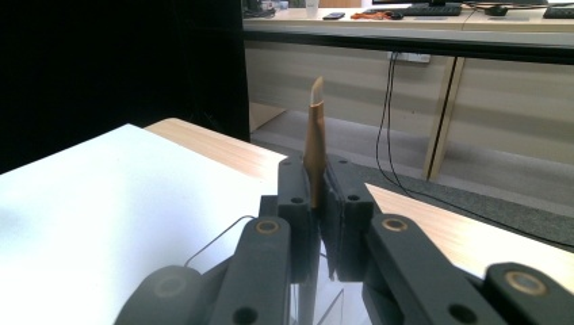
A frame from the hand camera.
The surface at (43, 262) lies at a distance from the surface at (152, 98) of about 1.2 m.
The surface at (356, 199) lies at a distance from the surface at (303, 102) of about 1.6 m.
The surface at (278, 119) lies at a distance from the surface at (293, 20) of about 0.9 m.
Looking through the camera, the surface at (303, 102) is about 1.7 m away.
Measured from the camera, the surface at (152, 98) is 1.4 m away.
The surface at (43, 262) has a depth from the camera of 0.3 m.
